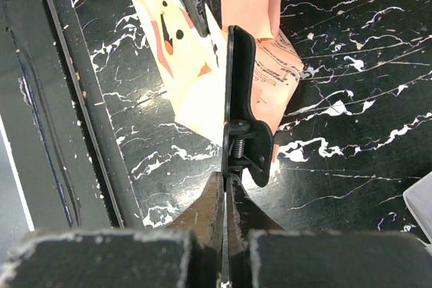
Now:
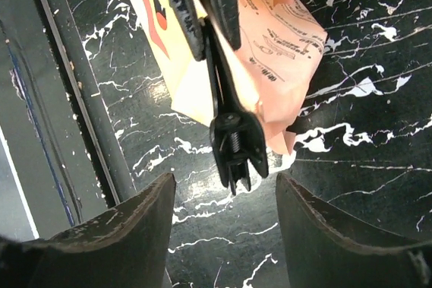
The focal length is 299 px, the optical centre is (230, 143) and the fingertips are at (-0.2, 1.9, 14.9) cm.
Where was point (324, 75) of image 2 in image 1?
[304, 97]
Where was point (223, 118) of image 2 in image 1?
[234, 124]
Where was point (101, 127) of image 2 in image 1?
[102, 133]
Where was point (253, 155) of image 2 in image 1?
[255, 163]
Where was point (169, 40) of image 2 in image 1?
[177, 63]
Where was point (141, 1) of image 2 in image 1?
[152, 28]
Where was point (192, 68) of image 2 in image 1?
[194, 87]
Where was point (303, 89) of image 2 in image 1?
[282, 109]
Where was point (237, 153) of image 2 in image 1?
[239, 159]
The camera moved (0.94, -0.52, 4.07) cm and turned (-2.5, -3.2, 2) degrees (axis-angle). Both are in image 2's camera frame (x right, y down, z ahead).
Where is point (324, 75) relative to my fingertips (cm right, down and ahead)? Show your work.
In image 1: (304, 97)
Lens distortion: small
Corrected for the turn = (304, 97) rotated by (2.5, 3.2, -2) degrees = (321, 80)
Parallax in y = 80 − 75 = 5 px, too small to triangulate
Depth ≈ 26.2 cm
Right of the camera ≈ 8.4 cm
Down from the camera ≈ -6.0 cm
From the fingertips = (right, down, depth) − fingertips = (8.4, -6.0, 26.2) − (-0.2, 1.9, 14.9) = (8.6, -7.9, 11.3) cm
Is that point where the fingertips would close? no
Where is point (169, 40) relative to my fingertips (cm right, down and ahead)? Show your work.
In image 1: (177, 63)
Lens distortion: small
Corrected for the turn = (177, 63) rotated by (2.5, 3.2, -2) degrees = (191, 51)
Parallax in x = 191 − 169 = 22 px
Pixels from centre = 191 − 230 = -39 px
Depth = (focal length × move right − pixels from centre × move ahead) / parallax = (299 × 0.94 − (-39) × 4.07) / 22 = (281.06 − (-158.73)) / 22 = 439.79 / 22 = 20.0 cm
Right of the camera = (x − centre x) × depth / focal length = (169 − 230) × 20.0 / 299 = -4.1 cm
Down from the camera = (y − centre y) × depth / focal length = (40 − 143) × 20.0 / 299 = -6.9 cm
From the fingertips = (right, down, depth) − fingertips = (-4.1, -6.9, 20.0) − (-0.2, 1.9, 14.9) = (-3.9, -8.8, 5.1) cm
Is that point where the fingertips would close? no
